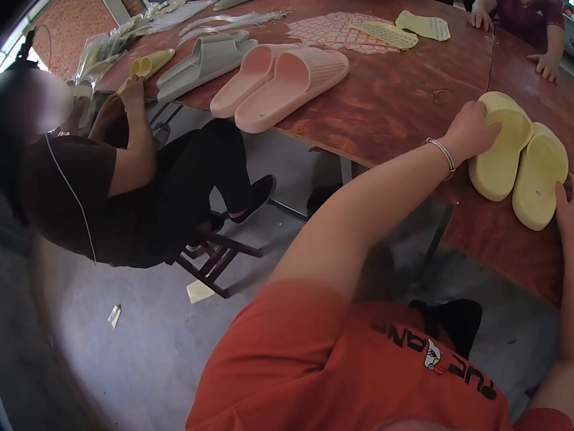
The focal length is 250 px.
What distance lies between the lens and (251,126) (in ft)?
1.275

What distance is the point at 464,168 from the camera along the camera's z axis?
10.95 inches

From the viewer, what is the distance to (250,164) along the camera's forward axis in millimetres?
1286

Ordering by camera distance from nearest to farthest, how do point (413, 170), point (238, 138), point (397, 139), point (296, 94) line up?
point (413, 170) → point (397, 139) → point (296, 94) → point (238, 138)

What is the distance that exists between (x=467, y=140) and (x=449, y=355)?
0.269 metres

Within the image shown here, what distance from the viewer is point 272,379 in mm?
134

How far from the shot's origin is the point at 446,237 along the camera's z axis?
10.52 inches

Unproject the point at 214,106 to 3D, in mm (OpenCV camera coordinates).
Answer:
(-142, -204, 423)

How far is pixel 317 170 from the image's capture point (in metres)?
1.306

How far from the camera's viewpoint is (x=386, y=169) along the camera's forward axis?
0.247 meters

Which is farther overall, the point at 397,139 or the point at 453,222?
the point at 397,139

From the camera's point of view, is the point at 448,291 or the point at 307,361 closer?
the point at 307,361

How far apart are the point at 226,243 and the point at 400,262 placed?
28.25 inches

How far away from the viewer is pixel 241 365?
0.479ft

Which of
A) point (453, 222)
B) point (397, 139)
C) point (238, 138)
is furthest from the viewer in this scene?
point (238, 138)

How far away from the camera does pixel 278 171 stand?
1202 mm

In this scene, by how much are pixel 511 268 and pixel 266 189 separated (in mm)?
882

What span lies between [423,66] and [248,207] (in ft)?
2.557

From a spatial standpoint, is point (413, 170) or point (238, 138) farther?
point (238, 138)

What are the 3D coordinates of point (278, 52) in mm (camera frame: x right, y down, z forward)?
(-29, -303, 392)

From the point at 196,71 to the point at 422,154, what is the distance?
562mm

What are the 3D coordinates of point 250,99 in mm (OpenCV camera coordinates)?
(-69, -202, 398)

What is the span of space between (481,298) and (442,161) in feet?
3.166
